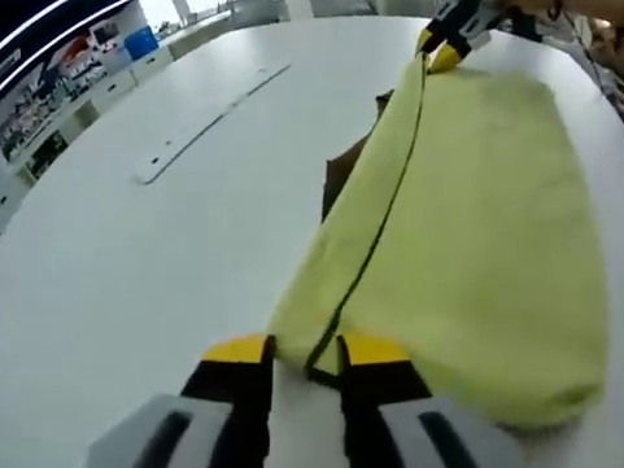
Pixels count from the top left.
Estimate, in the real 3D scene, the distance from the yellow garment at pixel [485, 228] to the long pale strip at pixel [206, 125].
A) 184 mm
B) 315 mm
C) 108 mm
B)
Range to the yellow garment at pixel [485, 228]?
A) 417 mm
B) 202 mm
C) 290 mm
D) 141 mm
D)
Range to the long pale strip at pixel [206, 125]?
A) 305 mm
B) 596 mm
A)
